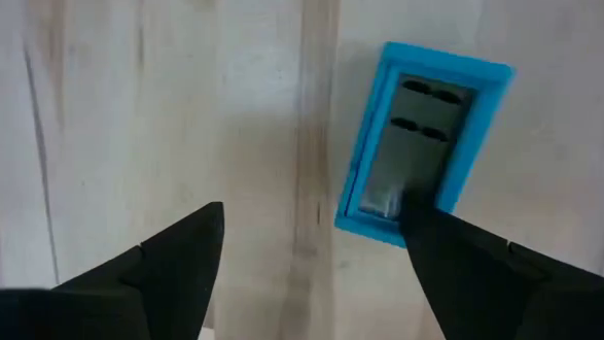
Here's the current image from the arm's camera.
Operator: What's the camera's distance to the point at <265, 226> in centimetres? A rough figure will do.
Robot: 14
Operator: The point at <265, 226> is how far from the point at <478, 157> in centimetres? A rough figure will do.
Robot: 9
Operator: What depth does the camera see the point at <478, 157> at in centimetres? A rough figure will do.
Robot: 12
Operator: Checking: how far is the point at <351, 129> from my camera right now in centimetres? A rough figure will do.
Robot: 12
